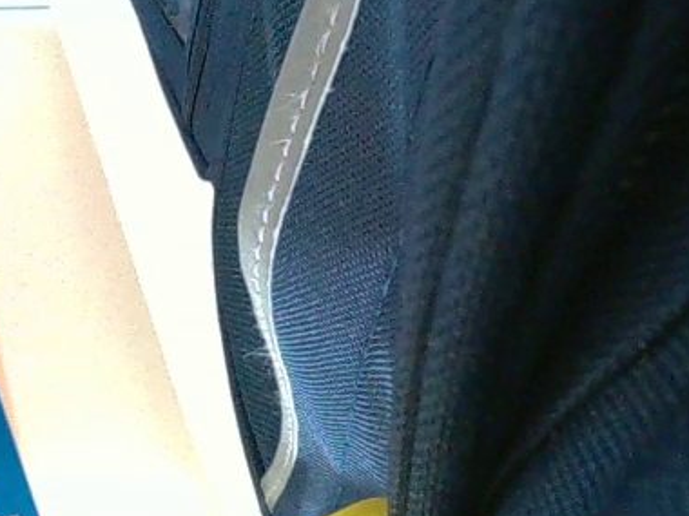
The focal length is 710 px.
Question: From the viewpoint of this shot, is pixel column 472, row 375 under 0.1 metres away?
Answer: yes

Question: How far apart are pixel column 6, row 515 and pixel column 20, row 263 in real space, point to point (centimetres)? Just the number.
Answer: 21.3

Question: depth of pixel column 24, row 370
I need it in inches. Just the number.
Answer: 25.5

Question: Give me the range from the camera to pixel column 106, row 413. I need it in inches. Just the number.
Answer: 26.2

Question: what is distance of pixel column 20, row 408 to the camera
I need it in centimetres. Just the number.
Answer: 63.9

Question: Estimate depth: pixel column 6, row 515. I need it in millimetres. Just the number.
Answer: 616

